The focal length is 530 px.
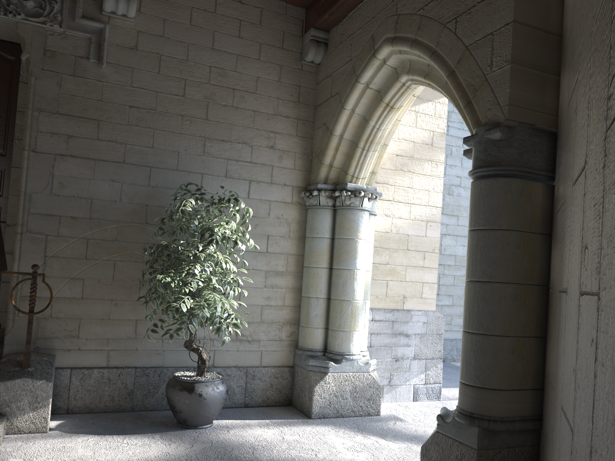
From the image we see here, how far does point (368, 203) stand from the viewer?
159 inches

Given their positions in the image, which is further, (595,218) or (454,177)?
(454,177)

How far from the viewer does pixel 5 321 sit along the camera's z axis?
12.3 ft

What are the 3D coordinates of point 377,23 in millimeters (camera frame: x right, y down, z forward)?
(454, -1508, 3455)

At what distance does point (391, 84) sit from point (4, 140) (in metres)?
3.24

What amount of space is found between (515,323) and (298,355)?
210 cm

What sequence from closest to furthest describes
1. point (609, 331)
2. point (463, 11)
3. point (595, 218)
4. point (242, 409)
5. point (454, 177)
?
point (609, 331) → point (595, 218) → point (463, 11) → point (242, 409) → point (454, 177)

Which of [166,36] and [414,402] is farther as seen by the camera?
[414,402]

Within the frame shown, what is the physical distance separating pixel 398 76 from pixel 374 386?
2231 mm

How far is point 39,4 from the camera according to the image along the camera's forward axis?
3.49 meters

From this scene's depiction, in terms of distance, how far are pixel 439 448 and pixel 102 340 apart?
7.67ft

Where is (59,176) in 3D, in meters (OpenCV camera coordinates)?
(-1.65, -0.52, 3.53)

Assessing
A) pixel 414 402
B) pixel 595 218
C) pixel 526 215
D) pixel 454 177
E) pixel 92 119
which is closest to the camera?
pixel 595 218

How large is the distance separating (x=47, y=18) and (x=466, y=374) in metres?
3.37

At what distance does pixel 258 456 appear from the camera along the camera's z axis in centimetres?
297

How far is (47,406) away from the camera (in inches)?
123

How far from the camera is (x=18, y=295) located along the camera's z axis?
3.43 meters

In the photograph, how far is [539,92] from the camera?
240 cm

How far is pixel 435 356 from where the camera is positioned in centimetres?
471

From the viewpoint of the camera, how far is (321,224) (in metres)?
4.07

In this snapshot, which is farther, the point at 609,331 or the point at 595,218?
the point at 595,218

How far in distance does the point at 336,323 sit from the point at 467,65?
207 cm

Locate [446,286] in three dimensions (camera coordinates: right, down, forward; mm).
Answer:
(1879, 416, 7192)
